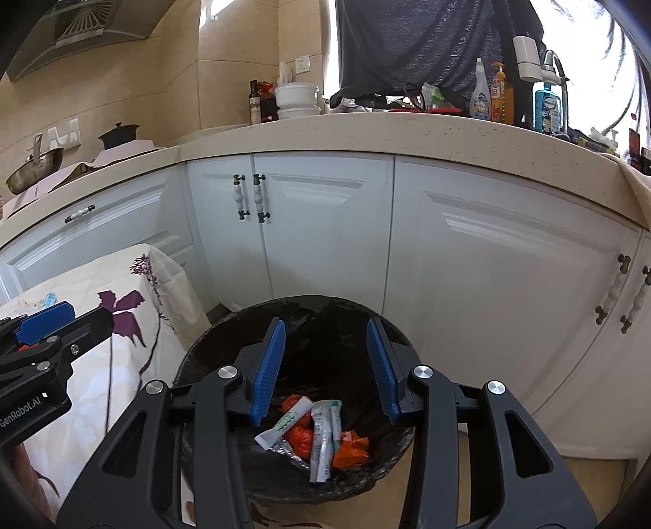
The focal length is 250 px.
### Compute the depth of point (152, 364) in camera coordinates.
I'd say 8.4 inches.

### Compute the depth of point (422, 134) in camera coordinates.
I'd say 11.2 inches.

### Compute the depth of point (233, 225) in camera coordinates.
I'd say 27.4 inches.

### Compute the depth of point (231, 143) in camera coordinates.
I'd say 20.6 inches.

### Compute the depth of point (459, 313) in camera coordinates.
I'd say 15.3 inches.

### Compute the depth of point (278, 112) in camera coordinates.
I'd say 35.2 inches.

